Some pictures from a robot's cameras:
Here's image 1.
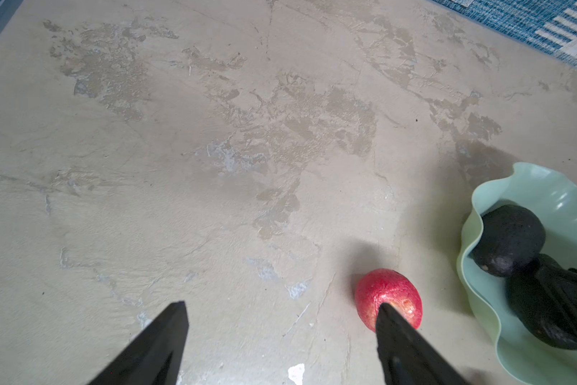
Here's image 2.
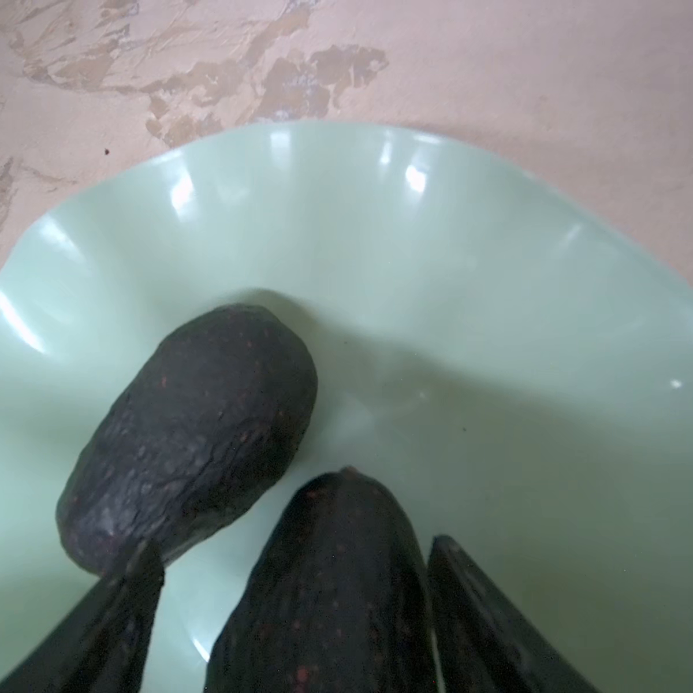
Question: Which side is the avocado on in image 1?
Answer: right

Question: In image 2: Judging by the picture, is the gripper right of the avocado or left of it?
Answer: right

